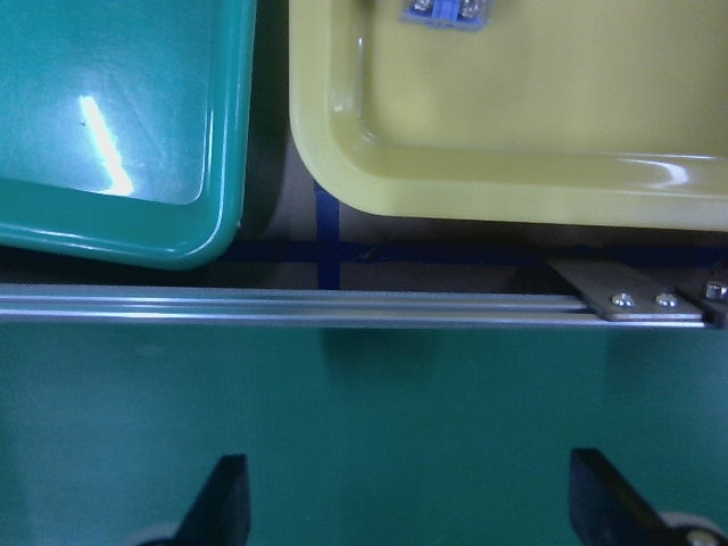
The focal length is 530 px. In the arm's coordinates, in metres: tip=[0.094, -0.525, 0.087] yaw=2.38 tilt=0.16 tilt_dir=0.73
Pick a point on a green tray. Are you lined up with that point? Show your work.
Green tray: at (125, 107)
Where the gripper would land: (401, 424)
Gap right in the image ≈ -0.107 m
Gap up in the image ≈ 0.108 m
Image right, in the arm's axes = (cos(yaw), sin(yaw)) = (cos(2.38), sin(2.38)) = (-0.724, 0.690)
Image up, in the arm's axes = (-sin(yaw), cos(yaw)) = (-0.690, -0.724)
Move = gap right * image right + gap up * image up = -0.107 * (-0.724, 0.690) + 0.108 * (-0.690, -0.724) = (0.003, -0.152) m
Goal = tip + move = (0.094, -0.525) + (0.003, -0.152) = (0.097, -0.677) m
Distance to move = sqrt(0.003^2 + (-0.152)^2) = 0.152 m
Lined up (within 0.02 m)? 0.152 >= 0.02, so no
